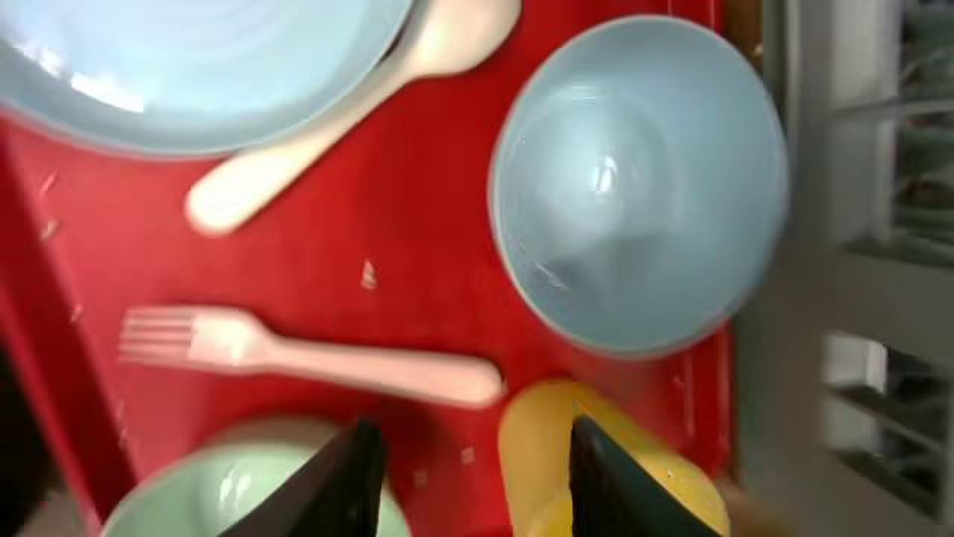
Advance the TCP 5 centimetres along its approach direction: would it remain short of the pale blue plate near (x=157, y=76)? (yes/no)

Yes

What's the offset between my fingertips and the spoon, per axis of my own frame? A rough figure will do. Say it as you would aloud.

Left: one centimetre; up: seven centimetres; forward: fourteen centimetres

How long is a straight line from the fingertips to the red tray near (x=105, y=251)? A rough figure will do. Say it as you would aloud.

Eighteen centimetres

How far is the pale blue bowl near (x=641, y=170) in front of your fingers, counting only the gripper's forward direction? A rough figure will do. Say it as you would aloud.

Fifteen centimetres

How far is the pale blue plate near (x=157, y=76) displaced vertically from the end effector's aim, in the end effector frame? A rough figure will do. Say it as you would aloud.

Up: six centimetres

Which way and how far, horizontally and vertically, to line the fingers up with the pale blue bowl near (x=641, y=170)? A rough figure will do. Say it as you would aloud.

Right: eight centimetres; up: two centimetres

How far left or right of the fingertips is the pale blue plate near (x=157, y=76)? A rough figure will do. Say it as you would aloud.

Left: twelve centimetres

